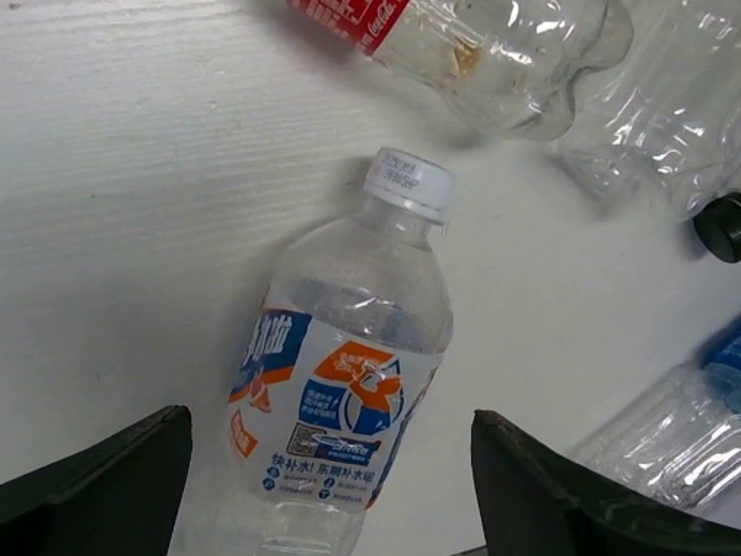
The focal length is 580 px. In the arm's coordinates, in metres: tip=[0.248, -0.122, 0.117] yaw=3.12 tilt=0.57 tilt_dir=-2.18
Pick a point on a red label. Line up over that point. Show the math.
Red label: pixel (365, 22)
Going straight down, the gripper lands at: (285, 349)
Gap right in the picture ~ 0.029 m
Gap up in the picture ~ 0.097 m
Picture right, in the arm's axes = (cos(yaw), sin(yaw)) = (cos(3.12), sin(3.12)) = (-1.000, 0.022)
Picture up, in the arm's axes = (-sin(yaw), cos(yaw)) = (-0.022, -1.000)
Move = gap right * picture right + gap up * picture up = 0.029 * (-1.000, 0.022) + 0.097 * (-0.022, -1.000) = (-0.031, -0.096) m
New position = tip + move = (0.248, -0.122) + (-0.031, -0.096) = (0.217, -0.218) m
Length of the move = sqrt((-0.031)**2 + (-0.096)**2) = 0.101 m
Lined up before moving (within 0.02 m)? 0.101 >= 0.02, so no
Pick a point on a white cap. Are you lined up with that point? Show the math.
White cap: pixel (416, 186)
Going straight down, the gripper lands at: (285, 349)
Gap right in the picture ~ 0.048 m
Gap up in the picture ~ 0.050 m
Picture right, in the arm's axes = (cos(yaw), sin(yaw)) = (cos(3.12), sin(3.12)) = (-1.000, 0.022)
Picture up, in the arm's axes = (-sin(yaw), cos(yaw)) = (-0.022, -1.000)
Move = gap right * picture right + gap up * picture up = 0.048 * (-1.000, 0.022) + 0.050 * (-0.022, -1.000) = (-0.049, -0.049) m
New position = tip + move = (0.248, -0.122) + (-0.049, -0.049) = (0.199, -0.171) m
Length of the move = sqrt((-0.049)**2 + (-0.049)**2) = 0.069 m
Lined up (within 0.02 m)? 0.069 >= 0.02, so no
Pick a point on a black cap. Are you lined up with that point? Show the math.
Black cap: pixel (734, 226)
Going straight down, the gripper lands at: (285, 349)
Gap right in the picture ~ 0.224 m
Gap up in the picture ~ 0.022 m
Picture right, in the arm's axes = (cos(yaw), sin(yaw)) = (cos(3.12), sin(3.12)) = (-1.000, 0.022)
Picture up, in the arm's axes = (-sin(yaw), cos(yaw)) = (-0.022, -1.000)
Move = gap right * picture right + gap up * picture up = 0.224 * (-1.000, 0.022) + 0.022 * (-0.022, -1.000) = (-0.224, -0.017) m
New position = tip + move = (0.248, -0.122) + (-0.224, -0.017) = (0.024, -0.139) m
Length of the move = sqrt((-0.224)**2 + (-0.017)**2) = 0.225 m
Lined up (within 0.02 m)? 0.225 >= 0.02, so no
